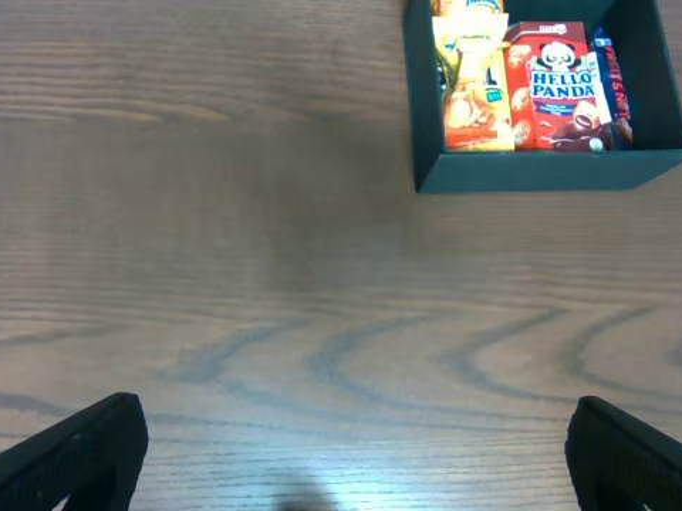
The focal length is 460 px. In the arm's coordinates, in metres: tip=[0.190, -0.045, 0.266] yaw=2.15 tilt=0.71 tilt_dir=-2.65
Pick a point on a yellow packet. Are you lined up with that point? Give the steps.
Yellow packet: pixel (471, 43)
Where the gripper would land if lowered vertically: (321, 385)
Error right in the image ≈ 0.112 m
Error up in the image ≈ 0.271 m
Image right, in the arm's axes = (cos(yaw), sin(yaw)) = (cos(2.15), sin(2.15)) = (-0.547, 0.837)
Image up, in the arm's axes = (-sin(yaw), cos(yaw)) = (-0.837, -0.547)
Move = error right × image right + error up × image up = 0.112 × (-0.547, 0.837) + 0.271 × (-0.837, -0.547) = (-0.288, -0.054) m
Target = tip + move = (0.190, -0.045) + (-0.288, -0.054) = (-0.098, -0.099) m
Length of the move = √((-0.288)² + (-0.054)²) = 0.293 m
Lined up (within 0.02 m)? 0.293 ≥ 0.02, so no
